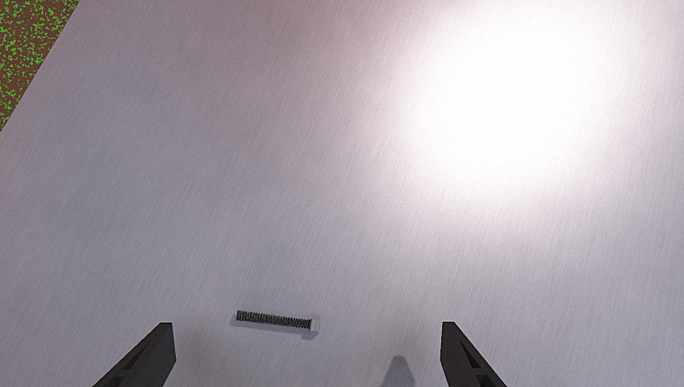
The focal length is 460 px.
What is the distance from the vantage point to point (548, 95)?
0.20m

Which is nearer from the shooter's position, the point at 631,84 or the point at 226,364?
the point at 226,364

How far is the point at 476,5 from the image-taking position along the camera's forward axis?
0.665 feet

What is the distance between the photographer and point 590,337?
0.17 m

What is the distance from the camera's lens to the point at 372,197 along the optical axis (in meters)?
0.18

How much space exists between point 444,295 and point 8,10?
0.687 feet

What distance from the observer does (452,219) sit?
18.0 cm

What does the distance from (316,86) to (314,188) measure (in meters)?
0.04

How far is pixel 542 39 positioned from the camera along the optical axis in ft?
0.66

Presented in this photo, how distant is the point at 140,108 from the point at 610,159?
0.19 meters

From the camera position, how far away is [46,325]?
16.1 cm

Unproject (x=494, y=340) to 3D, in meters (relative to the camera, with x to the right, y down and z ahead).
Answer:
(0.056, 0.054, 0.170)

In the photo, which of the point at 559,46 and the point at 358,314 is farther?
the point at 559,46

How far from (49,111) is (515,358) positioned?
7.84 inches

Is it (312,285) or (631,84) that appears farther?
(631,84)

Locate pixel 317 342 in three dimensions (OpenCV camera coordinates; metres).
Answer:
(-0.009, 0.053, 0.166)

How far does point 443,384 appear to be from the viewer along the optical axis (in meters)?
0.17

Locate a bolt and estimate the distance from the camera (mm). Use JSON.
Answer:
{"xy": [281, 320], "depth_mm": 162}
